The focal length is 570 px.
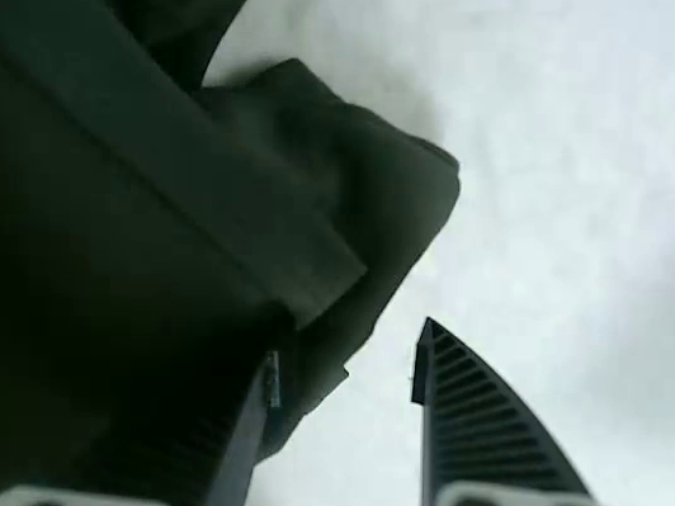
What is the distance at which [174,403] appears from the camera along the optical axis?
0.10m

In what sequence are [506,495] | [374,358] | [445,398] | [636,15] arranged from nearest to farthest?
1. [506,495]
2. [445,398]
3. [636,15]
4. [374,358]

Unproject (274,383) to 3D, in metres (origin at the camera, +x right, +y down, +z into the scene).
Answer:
(-0.014, 0.028, 0.124)

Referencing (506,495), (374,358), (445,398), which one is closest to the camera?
(506,495)

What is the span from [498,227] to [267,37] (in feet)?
0.25

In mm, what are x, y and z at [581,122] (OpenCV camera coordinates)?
(58, -31, 138)

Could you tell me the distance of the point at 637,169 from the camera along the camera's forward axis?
0.469 ft

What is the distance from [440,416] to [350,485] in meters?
0.12

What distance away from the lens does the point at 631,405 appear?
0.18 m

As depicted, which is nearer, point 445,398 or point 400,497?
point 445,398

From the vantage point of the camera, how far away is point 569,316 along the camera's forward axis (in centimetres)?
16.4

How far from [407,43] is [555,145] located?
44 millimetres

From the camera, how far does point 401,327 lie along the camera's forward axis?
0.17 m

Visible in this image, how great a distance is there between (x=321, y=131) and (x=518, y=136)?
49 mm

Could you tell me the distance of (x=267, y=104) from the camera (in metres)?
0.13

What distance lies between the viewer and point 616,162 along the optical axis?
0.14 metres

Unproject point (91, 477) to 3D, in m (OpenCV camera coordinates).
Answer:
(-0.036, 0.033, 0.084)

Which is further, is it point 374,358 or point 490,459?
point 374,358

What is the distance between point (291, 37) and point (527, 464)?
9.9 centimetres

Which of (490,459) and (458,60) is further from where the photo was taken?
(458,60)

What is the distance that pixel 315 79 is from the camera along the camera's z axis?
13.2cm

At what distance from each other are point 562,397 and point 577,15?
0.11 m

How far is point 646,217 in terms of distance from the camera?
149 mm
